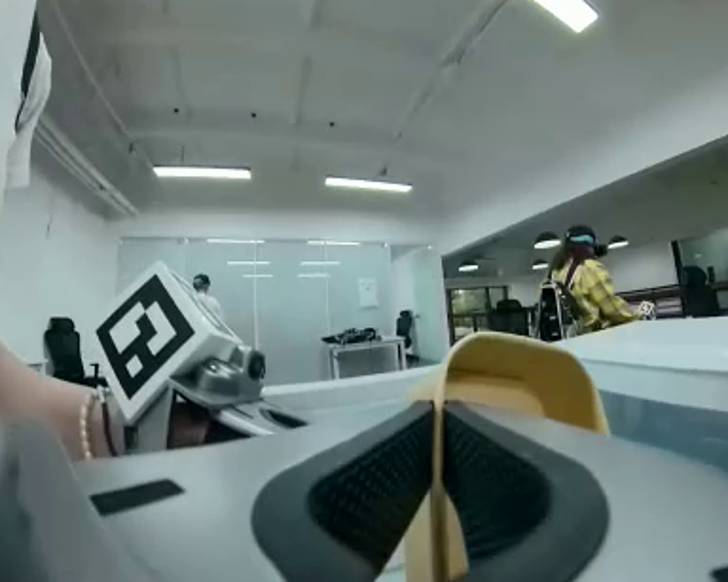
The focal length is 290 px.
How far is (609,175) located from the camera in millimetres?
2059

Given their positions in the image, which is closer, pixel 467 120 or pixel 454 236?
pixel 467 120

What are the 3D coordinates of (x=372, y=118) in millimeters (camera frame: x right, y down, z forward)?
(28, -2365, 3565)

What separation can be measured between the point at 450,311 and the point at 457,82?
13.099 ft

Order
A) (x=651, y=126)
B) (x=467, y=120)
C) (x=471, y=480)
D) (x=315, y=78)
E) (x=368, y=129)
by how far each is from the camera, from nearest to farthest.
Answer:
(x=471, y=480), (x=651, y=126), (x=315, y=78), (x=467, y=120), (x=368, y=129)

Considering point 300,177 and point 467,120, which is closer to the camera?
point 467,120

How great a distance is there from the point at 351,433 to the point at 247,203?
5145 millimetres

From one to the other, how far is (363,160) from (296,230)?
1.610 meters

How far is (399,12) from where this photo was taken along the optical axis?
6.376 feet

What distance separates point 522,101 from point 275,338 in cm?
484.1

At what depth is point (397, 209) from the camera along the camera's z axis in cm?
521.6

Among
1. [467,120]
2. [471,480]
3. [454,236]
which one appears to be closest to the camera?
[471,480]

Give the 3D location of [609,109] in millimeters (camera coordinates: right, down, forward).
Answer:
(2408, -1850, 1846)

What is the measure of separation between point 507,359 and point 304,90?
3901mm

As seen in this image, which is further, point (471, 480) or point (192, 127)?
point (192, 127)

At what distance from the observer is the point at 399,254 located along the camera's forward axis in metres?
5.418

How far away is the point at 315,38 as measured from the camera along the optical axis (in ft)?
7.616

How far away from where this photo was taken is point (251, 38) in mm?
2291

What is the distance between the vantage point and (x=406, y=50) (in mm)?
2388

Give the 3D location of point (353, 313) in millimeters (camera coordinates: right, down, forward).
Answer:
(-173, 374, 4774)

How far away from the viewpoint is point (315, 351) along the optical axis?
4.534 m

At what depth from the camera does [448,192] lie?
4938 millimetres

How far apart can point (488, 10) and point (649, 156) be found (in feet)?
6.878
